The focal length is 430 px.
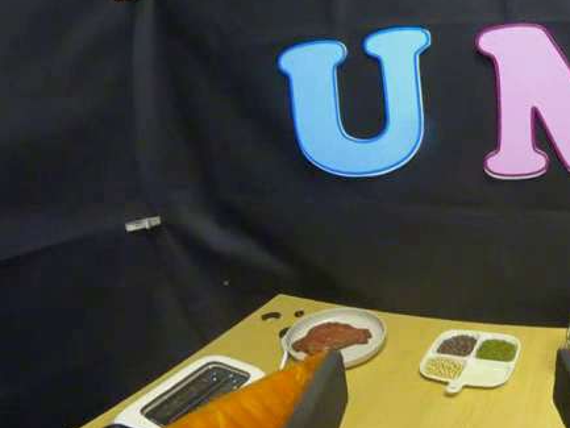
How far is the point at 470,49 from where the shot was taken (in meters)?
0.66

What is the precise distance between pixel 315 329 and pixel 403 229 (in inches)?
11.60

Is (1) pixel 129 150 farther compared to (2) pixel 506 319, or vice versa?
(1) pixel 129 150

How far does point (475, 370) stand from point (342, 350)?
0.25 meters

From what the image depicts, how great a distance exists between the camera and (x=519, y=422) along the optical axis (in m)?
0.47

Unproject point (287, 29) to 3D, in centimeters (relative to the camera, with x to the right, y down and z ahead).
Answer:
(-2.3, -45.6, 88.1)

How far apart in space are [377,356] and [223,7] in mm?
975

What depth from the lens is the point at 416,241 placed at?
842 millimetres

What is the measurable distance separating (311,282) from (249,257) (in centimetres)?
19.5

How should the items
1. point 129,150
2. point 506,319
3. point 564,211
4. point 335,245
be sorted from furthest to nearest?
1. point 129,150
2. point 335,245
3. point 506,319
4. point 564,211

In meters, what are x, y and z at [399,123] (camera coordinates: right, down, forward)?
(0.212, -0.199, 0.783)

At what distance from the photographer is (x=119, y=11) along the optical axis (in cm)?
110.4

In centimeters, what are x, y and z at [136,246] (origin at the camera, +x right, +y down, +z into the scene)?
(-43.0, 10.7, 117.5)

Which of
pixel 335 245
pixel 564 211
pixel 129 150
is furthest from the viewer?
pixel 129 150

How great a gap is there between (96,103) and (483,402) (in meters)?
1.18

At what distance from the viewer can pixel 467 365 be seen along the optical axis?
24.52 inches

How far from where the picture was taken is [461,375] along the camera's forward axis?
23.64 inches

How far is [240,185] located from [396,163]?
1.423 feet

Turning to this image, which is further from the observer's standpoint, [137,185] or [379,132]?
[137,185]

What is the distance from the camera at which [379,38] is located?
756 mm

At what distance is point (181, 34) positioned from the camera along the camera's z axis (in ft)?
3.60

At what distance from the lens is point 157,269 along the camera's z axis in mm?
1221

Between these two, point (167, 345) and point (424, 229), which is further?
point (167, 345)
